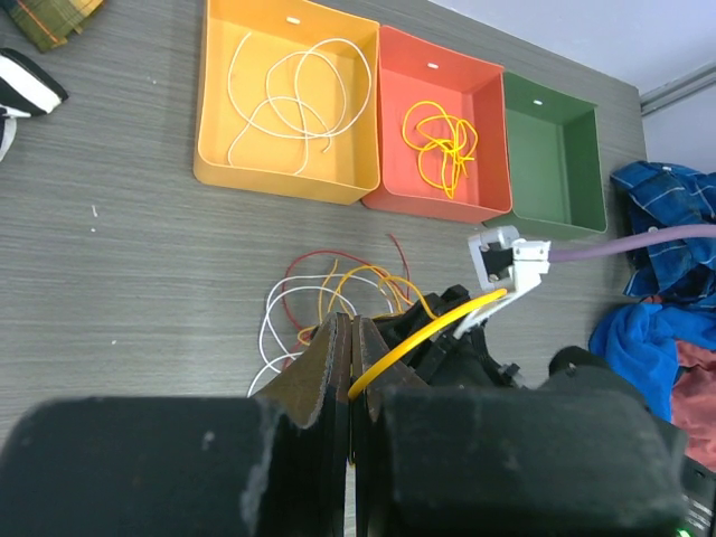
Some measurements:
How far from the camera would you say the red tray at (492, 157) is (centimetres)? 57.2 centimetres
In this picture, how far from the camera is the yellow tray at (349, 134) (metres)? 0.521 metres
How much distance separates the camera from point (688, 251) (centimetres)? 62.2 centimetres
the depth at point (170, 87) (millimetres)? 440 millimetres
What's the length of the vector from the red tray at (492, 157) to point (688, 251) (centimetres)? 32.4 centimetres
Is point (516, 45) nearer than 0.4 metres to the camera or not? no
